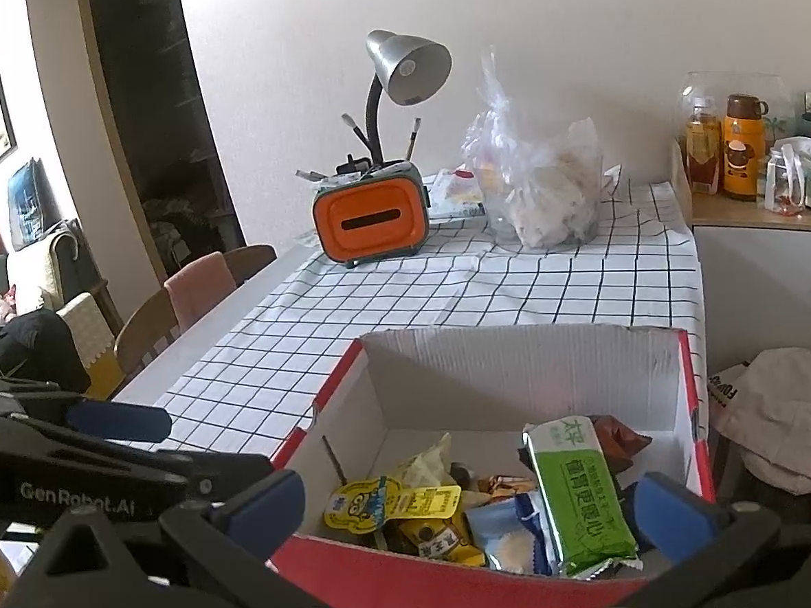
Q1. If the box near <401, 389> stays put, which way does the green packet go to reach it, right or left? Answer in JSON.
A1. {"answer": "left"}

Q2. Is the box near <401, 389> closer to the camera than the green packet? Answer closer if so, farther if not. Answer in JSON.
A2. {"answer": "farther"}

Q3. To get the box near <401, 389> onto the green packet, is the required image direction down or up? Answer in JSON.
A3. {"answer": "down"}

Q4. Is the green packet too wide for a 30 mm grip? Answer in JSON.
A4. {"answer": true}

